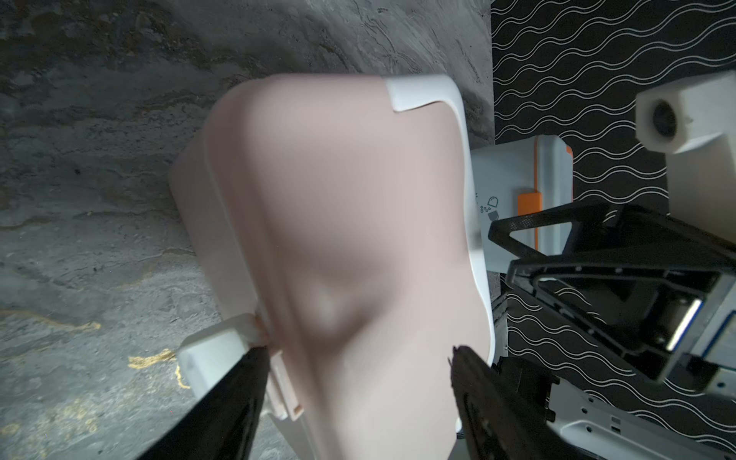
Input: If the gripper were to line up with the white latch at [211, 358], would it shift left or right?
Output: left
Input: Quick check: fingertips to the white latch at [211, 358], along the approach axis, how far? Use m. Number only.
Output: 0.008
